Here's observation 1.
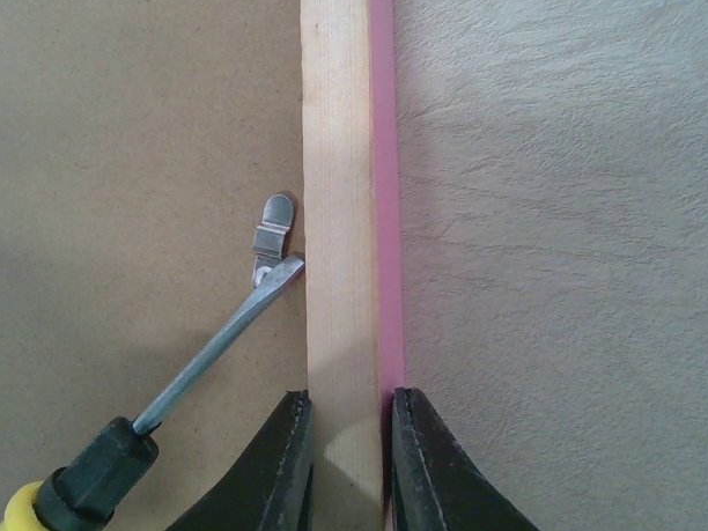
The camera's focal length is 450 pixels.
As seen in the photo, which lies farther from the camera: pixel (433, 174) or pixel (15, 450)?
Pixel (15, 450).
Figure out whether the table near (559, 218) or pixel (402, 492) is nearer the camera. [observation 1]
Pixel (402, 492).
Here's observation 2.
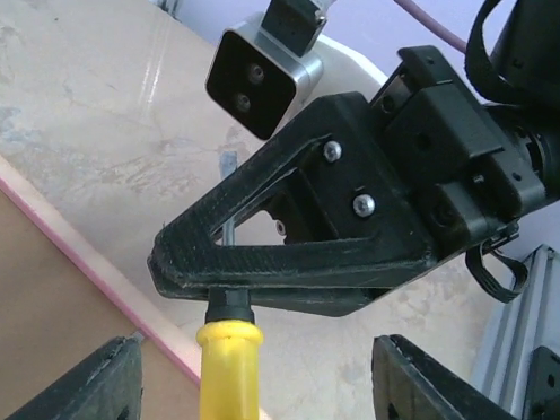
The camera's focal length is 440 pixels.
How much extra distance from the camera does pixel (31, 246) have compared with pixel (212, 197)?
160 mm.
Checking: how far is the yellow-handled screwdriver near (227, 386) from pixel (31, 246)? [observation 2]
244 mm.
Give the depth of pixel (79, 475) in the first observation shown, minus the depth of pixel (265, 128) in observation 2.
-121 mm.
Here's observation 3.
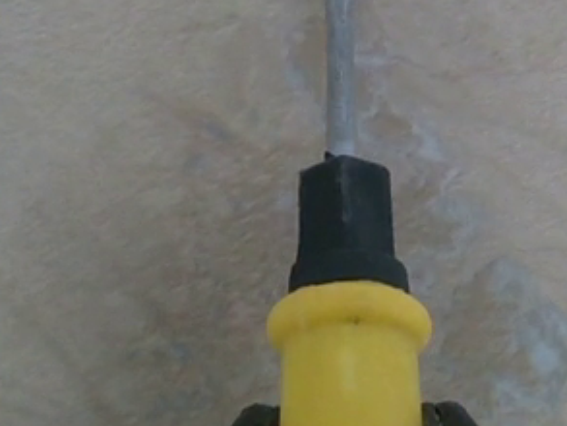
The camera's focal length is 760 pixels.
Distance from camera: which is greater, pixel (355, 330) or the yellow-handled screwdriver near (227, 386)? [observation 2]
Pixel (355, 330).
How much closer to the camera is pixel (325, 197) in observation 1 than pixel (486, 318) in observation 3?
32 mm.
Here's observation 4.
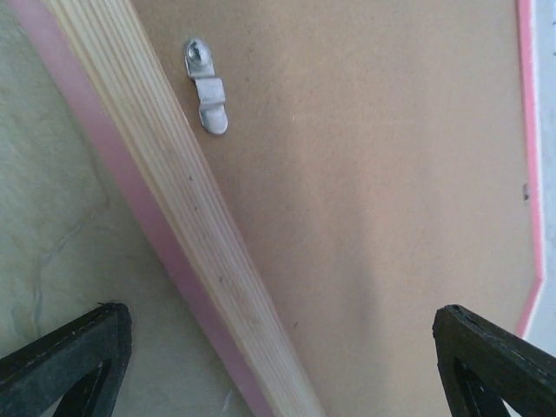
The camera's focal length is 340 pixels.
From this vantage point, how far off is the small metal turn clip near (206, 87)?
110 mm.
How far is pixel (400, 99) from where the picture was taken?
188 mm.
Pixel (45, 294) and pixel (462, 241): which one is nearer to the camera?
Pixel (45, 294).
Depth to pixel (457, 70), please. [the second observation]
594 mm.
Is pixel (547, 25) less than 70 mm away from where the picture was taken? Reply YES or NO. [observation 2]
NO.
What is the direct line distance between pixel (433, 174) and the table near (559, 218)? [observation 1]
28 mm.
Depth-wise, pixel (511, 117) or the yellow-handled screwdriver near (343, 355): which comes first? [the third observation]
The yellow-handled screwdriver near (343, 355).
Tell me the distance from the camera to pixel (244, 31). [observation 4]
119 mm.
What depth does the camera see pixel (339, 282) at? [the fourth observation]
160 mm.
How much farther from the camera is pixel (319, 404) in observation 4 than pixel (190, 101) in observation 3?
39 mm.
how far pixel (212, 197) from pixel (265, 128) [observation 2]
79 mm.
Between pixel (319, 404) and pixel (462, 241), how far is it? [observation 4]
169 mm.
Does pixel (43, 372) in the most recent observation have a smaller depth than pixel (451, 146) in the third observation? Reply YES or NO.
YES.
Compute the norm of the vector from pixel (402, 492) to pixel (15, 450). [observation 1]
134 mm.
